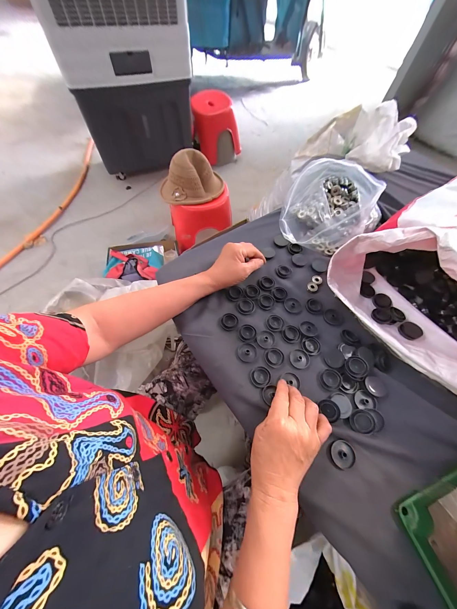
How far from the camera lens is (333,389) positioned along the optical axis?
0.348 m

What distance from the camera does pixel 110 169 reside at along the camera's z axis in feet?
4.096

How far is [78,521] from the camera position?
155 mm

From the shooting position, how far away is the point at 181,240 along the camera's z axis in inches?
40.21

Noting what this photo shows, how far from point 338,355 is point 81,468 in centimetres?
37.5

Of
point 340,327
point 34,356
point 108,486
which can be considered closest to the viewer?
point 108,486

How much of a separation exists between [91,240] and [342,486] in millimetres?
1343

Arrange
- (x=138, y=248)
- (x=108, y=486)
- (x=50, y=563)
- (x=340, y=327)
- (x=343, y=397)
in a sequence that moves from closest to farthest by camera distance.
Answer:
(x=50, y=563)
(x=108, y=486)
(x=343, y=397)
(x=340, y=327)
(x=138, y=248)

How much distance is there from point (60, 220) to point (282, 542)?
1527 mm

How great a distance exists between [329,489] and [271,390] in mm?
139

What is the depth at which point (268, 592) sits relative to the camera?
8.18 inches

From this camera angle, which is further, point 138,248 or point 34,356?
point 138,248

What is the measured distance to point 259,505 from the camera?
0.793 feet

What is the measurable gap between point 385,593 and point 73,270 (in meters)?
1.332

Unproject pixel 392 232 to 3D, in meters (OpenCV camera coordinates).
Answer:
(0.250, -0.109, 0.330)

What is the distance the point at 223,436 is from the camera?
2.343ft

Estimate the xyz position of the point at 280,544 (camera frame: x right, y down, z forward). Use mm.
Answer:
(54, 252, 227)

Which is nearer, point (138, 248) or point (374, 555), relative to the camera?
point (374, 555)

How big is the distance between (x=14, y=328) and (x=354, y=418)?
45.8cm

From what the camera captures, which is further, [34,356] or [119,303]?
[119,303]

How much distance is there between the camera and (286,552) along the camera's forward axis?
0.227 m

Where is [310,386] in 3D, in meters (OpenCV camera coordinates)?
(0.137, 0.136, 0.362)

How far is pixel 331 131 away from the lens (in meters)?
0.624
